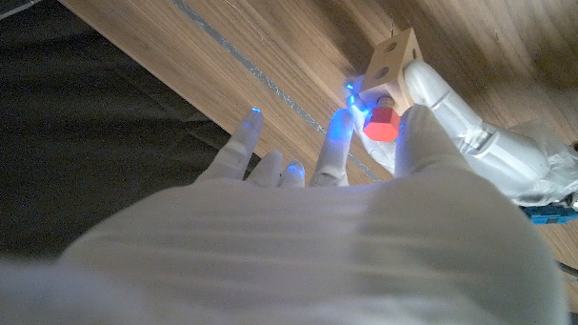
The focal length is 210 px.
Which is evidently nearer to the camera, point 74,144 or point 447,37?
point 447,37

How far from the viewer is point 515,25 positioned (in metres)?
0.195

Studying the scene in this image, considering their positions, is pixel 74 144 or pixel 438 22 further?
pixel 74 144

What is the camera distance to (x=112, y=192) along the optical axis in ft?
1.491

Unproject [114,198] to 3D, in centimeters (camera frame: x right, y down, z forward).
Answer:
(-35.9, 7.0, 45.2)

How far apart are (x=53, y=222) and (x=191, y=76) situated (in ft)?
1.178

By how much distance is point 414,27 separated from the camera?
232 millimetres

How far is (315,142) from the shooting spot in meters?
0.456

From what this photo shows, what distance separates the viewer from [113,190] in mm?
456

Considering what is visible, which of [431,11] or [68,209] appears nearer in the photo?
[431,11]

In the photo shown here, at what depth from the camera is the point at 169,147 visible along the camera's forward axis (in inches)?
20.42

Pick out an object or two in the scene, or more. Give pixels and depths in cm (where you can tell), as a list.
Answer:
- wooden block (388, 67)
- red-headed screw (380, 122): 13.9 cm

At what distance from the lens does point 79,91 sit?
1.549 ft

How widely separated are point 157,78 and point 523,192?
26.29 inches

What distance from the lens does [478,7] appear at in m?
0.198

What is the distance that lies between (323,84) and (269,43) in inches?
3.94

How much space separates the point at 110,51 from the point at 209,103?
243 millimetres

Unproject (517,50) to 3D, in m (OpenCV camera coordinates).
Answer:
(0.230, -0.104, 0.206)
